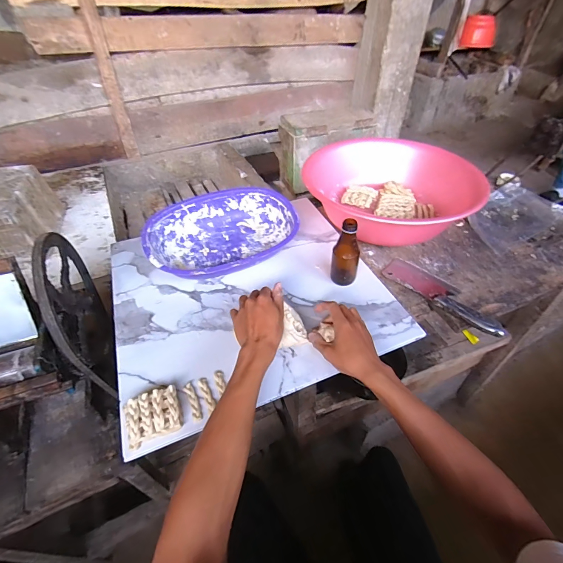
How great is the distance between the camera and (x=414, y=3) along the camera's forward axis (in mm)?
1567

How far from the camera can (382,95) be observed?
182.4cm

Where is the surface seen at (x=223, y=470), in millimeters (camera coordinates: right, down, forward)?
(-59, 198, 325)

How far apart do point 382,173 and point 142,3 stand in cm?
121.3

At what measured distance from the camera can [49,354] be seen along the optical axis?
0.532 m

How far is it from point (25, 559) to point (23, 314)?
0.584 metres

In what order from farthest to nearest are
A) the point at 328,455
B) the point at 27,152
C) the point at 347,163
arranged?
the point at 27,152
the point at 328,455
the point at 347,163

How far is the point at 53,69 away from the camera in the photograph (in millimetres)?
1327

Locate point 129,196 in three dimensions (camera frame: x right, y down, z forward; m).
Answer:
(-0.747, -0.419, 1.622)

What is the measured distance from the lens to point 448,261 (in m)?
0.687

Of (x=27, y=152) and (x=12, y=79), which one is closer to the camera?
(x=12, y=79)

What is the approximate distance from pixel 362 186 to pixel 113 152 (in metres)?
1.250

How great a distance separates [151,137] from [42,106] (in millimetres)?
411

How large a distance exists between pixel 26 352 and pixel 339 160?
801 millimetres

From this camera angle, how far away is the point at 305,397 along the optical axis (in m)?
0.700

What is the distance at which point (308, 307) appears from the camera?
0.585 metres

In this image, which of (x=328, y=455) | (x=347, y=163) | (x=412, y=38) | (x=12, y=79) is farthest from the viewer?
(x=412, y=38)

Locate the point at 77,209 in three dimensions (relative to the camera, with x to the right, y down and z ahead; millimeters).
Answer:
(-761, -266, 1237)

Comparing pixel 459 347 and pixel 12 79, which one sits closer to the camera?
pixel 459 347

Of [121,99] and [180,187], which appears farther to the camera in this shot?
[180,187]

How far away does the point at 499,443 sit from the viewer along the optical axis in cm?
127.9

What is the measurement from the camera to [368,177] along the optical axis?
91.1 centimetres

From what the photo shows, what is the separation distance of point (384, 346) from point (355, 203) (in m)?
0.446
